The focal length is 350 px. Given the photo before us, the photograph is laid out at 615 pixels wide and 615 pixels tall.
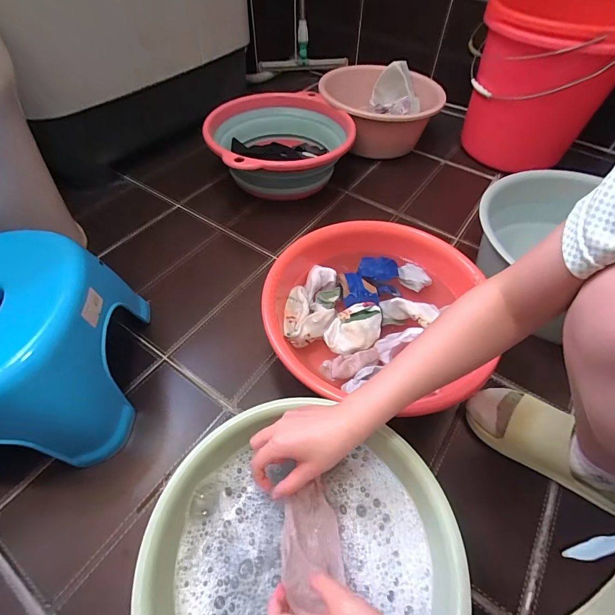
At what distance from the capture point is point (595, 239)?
9.47 inches

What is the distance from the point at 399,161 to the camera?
0.990m

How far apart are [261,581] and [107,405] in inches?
12.13

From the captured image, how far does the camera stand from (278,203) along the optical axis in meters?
0.860

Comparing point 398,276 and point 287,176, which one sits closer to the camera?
point 398,276

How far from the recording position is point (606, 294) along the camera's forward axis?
0.232 meters

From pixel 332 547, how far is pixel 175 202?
797 millimetres

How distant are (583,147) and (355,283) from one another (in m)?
0.967

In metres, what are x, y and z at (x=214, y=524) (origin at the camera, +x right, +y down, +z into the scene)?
(-0.104, 0.244, 0.395)

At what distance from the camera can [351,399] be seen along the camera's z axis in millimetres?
376

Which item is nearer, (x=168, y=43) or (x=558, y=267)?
(x=558, y=267)

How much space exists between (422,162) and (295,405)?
2.762 ft

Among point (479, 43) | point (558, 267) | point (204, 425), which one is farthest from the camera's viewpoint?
point (479, 43)

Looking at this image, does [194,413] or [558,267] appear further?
[194,413]

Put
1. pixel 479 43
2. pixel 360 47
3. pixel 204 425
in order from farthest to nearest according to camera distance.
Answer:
pixel 360 47 > pixel 479 43 > pixel 204 425

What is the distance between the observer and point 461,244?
0.794 meters

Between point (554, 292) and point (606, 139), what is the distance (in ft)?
3.594

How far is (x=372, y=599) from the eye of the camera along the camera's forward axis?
0.357 metres

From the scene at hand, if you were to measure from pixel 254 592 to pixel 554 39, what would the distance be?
41.93 inches

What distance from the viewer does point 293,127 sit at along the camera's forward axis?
97.1cm

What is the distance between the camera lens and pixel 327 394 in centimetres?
43.8

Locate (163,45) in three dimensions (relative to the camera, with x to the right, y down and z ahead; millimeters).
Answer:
(-418, -764, 1010)

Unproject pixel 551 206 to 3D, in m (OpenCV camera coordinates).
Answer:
(0.522, -0.217, 0.731)
